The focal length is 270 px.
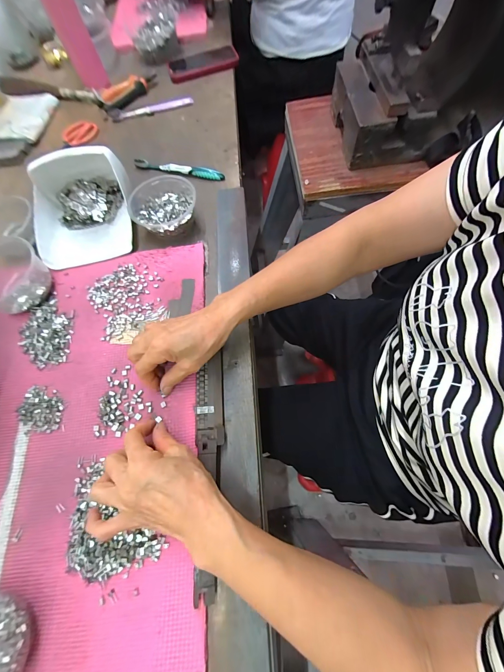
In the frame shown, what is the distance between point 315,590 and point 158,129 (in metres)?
0.79

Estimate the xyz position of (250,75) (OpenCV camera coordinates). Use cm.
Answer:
(-0.5, -88.9, 91.2)

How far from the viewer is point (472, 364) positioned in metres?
0.21

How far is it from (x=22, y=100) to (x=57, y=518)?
849 mm

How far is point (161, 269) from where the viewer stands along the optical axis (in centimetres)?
41.3

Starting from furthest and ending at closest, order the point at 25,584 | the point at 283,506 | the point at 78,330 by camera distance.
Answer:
the point at 283,506 > the point at 78,330 > the point at 25,584

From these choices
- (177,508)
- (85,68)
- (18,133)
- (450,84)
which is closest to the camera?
(177,508)

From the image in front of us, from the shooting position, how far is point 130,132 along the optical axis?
58.4 cm

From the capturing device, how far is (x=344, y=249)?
329mm

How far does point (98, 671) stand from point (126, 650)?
0.097 ft

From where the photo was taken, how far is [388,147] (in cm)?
48.6

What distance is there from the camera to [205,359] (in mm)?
310

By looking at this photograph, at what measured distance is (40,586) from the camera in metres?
0.28

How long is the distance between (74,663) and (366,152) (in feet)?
2.58

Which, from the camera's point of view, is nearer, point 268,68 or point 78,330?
point 78,330

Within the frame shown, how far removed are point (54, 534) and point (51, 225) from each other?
448 millimetres

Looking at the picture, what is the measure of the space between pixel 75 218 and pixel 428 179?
0.53 metres

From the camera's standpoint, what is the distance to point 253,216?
137.4cm

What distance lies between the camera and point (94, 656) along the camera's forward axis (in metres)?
0.25

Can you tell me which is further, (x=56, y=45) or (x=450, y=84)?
(x=56, y=45)

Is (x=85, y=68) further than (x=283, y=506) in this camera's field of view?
No

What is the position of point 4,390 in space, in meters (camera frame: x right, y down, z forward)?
(-0.334, 0.074, 0.359)

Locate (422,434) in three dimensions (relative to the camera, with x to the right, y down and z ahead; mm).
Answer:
(157, 91, 246)
